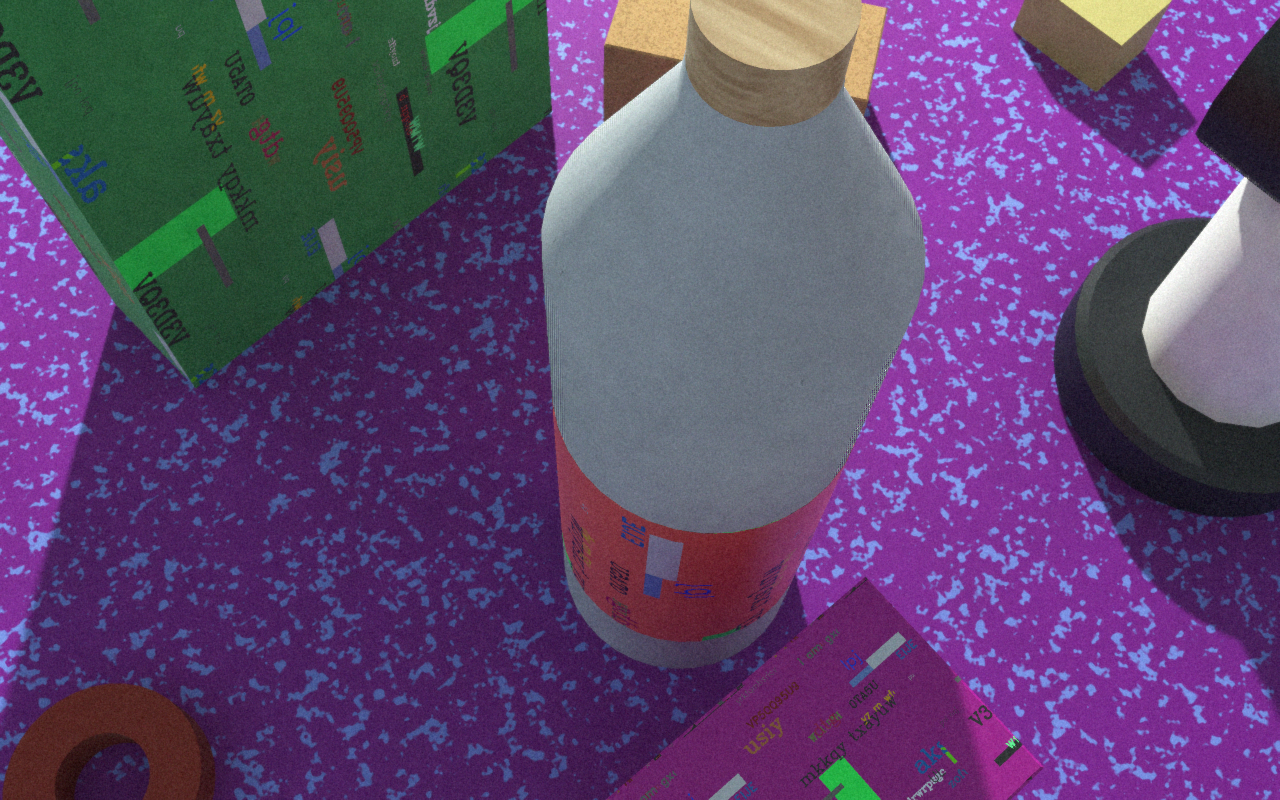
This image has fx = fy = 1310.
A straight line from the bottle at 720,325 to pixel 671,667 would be 25.1 cm long.
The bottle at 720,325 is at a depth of 26.9 cm.
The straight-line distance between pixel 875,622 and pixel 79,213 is 28.1 cm.
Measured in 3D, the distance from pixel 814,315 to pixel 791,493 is 7.9 cm.
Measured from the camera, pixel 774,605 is 46.5 cm away.
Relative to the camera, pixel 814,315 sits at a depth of 27.0 cm.
